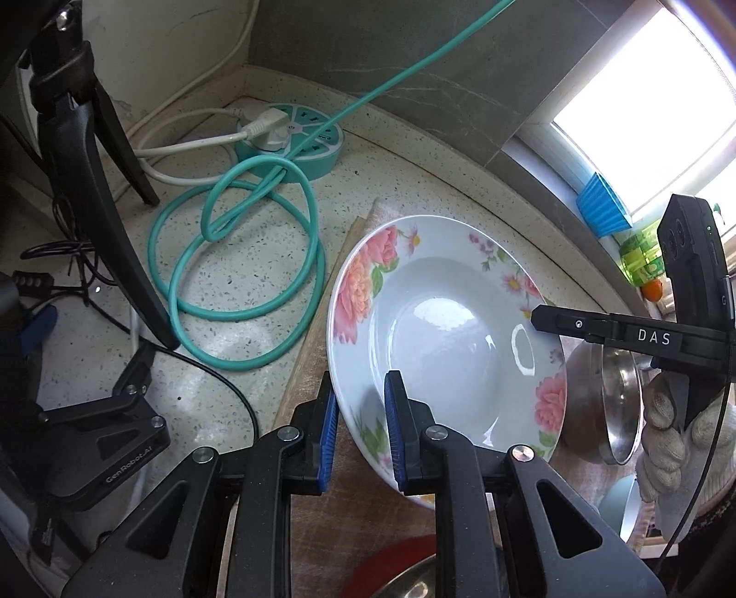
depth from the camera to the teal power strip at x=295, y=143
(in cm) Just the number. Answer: 23.5
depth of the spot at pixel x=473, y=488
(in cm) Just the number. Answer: 5.4
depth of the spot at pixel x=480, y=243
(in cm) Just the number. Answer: 18.4
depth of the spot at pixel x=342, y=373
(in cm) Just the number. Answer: 11.2
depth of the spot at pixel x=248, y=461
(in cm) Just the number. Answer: 6.4
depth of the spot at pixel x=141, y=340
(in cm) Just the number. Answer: 14.8
